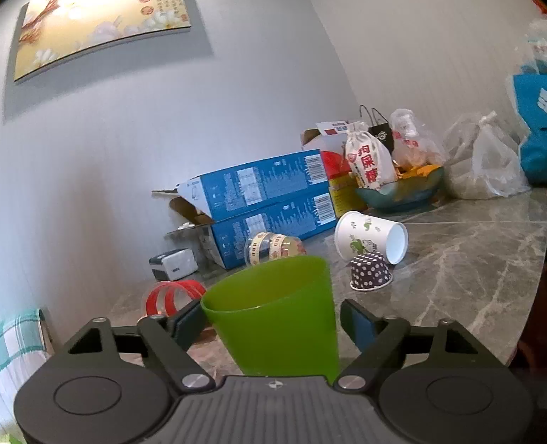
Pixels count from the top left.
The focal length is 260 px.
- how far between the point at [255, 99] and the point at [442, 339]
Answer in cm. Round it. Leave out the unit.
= 92
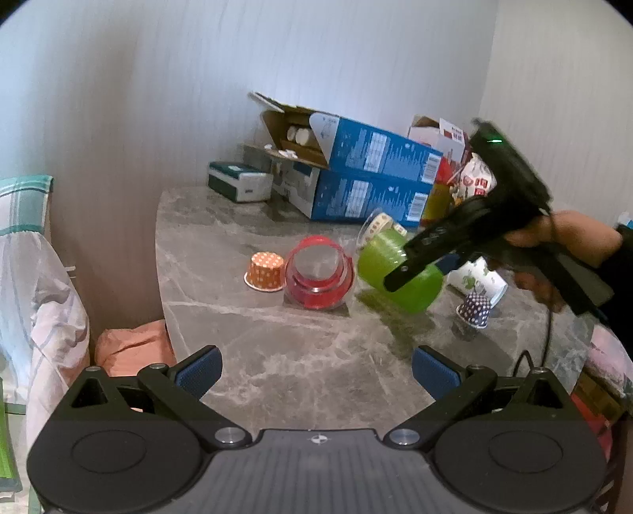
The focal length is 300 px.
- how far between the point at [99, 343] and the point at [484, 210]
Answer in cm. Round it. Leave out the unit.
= 79
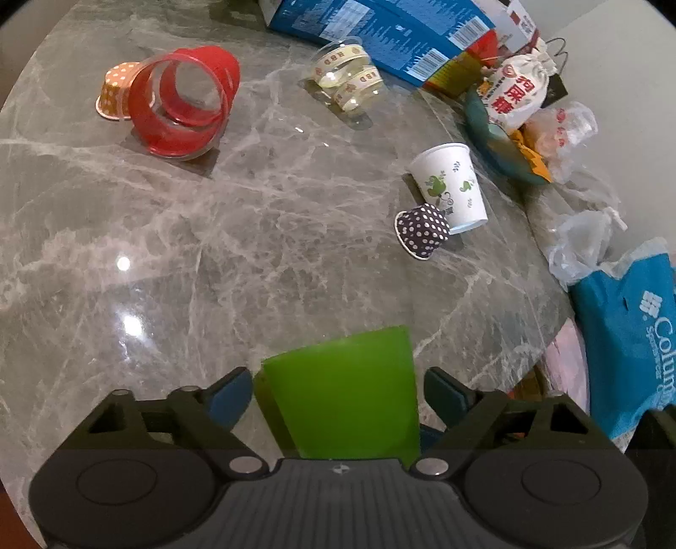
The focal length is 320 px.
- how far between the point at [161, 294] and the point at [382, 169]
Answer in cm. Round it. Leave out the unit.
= 23
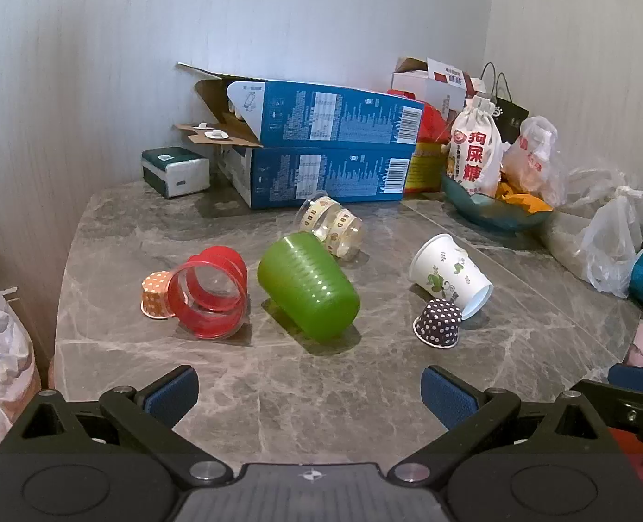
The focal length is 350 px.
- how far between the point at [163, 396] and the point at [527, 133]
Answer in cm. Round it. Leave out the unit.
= 66
